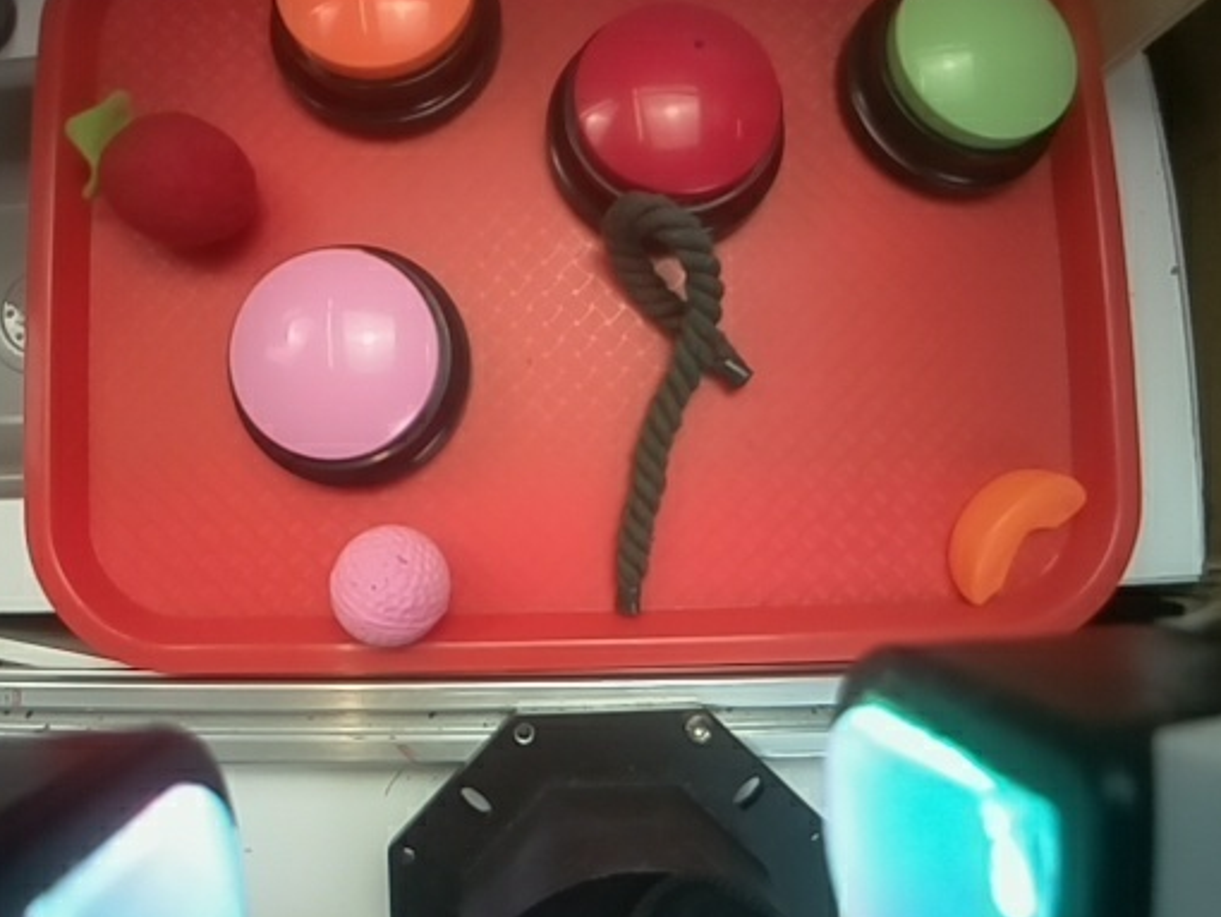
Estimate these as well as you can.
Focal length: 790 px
The pink textured ball at (393, 585) is roughly 4 centimeters across.
Width-wise, the red button at (671, 104) comes in at 7 centimeters.
The breadth of the red plush fruit at (173, 178) is about 4 centimeters.
In real life, the small orange wedge at (1009, 530) is about 6 centimeters long.
The estimate for the length of the red plush fruit at (173, 178) is 7 centimeters.
